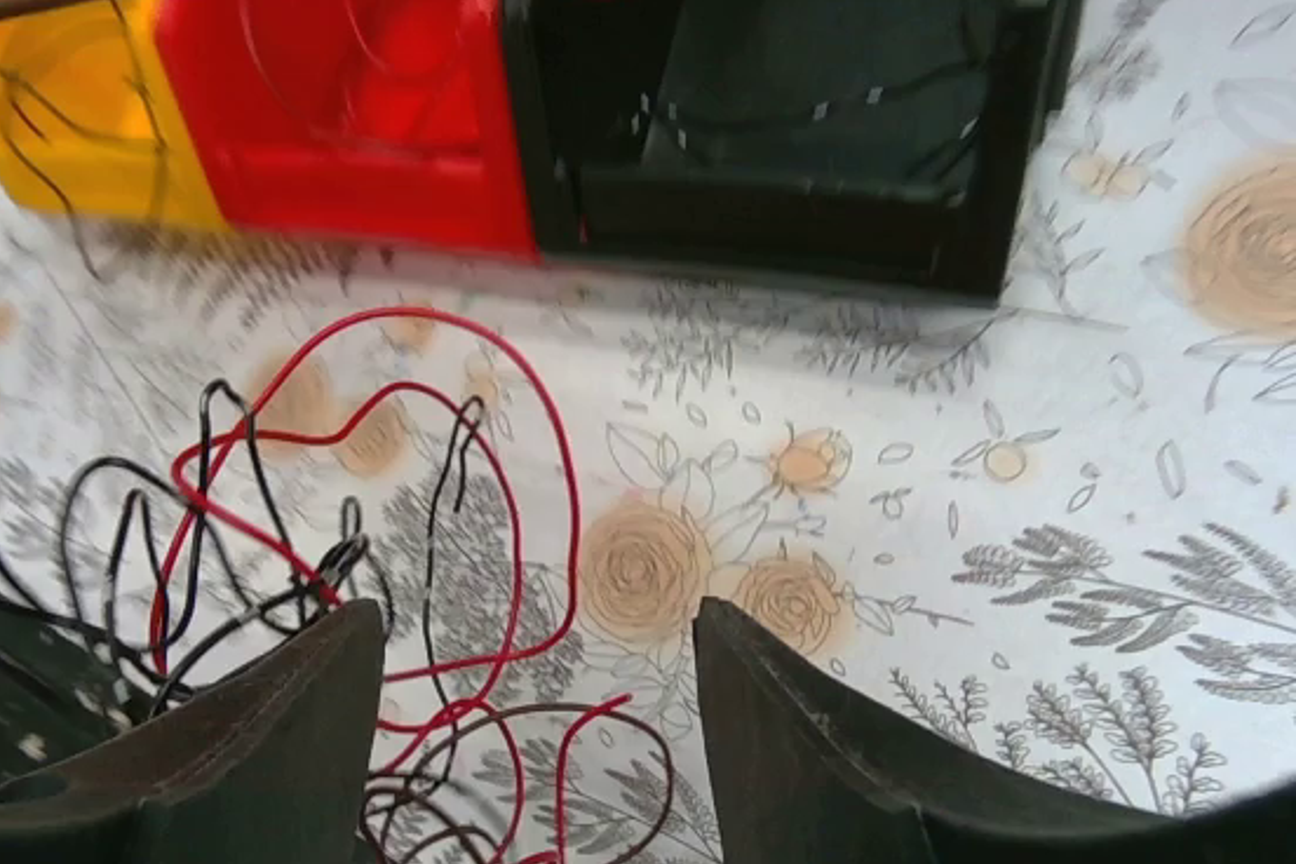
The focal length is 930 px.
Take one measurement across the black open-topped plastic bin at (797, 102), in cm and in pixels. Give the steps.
True span ≈ 11.9 cm
Opposite edges: (517, 115), (1045, 115)
Span in pixels = 1045 - 517 = 528 px
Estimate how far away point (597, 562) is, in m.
0.265
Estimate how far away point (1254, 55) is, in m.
0.219
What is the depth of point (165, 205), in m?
0.321
